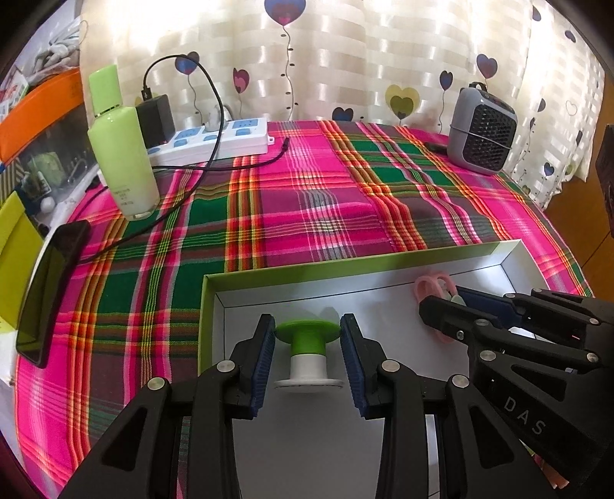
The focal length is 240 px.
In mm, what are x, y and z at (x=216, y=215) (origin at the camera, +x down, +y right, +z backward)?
(-38, -77, -189)

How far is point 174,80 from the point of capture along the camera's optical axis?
0.886ft

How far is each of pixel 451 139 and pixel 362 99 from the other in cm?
18.3

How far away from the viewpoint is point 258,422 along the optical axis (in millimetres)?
98

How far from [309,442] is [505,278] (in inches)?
8.03

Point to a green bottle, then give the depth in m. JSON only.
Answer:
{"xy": [121, 154], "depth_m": 0.136}

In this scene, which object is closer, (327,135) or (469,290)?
(469,290)

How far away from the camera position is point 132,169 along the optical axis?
0.502 ft

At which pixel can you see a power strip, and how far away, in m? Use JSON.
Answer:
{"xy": [211, 138], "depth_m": 0.241}

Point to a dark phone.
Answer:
[50, 288]

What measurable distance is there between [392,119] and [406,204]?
0.311 metres

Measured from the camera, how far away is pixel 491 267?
0.164 m

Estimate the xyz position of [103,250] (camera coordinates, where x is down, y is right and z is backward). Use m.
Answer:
(-0.010, -0.189, -0.159)

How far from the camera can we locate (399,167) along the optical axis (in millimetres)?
260

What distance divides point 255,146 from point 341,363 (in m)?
0.244

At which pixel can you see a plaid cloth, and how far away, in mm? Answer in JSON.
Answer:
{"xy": [307, 207], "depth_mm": 195}

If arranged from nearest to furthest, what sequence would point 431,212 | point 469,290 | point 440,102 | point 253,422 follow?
point 253,422, point 469,290, point 431,212, point 440,102

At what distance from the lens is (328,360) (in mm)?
124

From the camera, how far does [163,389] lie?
6.1 centimetres

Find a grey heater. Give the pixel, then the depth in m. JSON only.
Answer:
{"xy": [482, 133], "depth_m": 0.229}

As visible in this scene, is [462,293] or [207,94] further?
[207,94]

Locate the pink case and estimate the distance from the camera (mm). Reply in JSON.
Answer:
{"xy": [430, 286], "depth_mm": 131}

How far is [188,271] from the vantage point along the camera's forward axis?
0.153 m
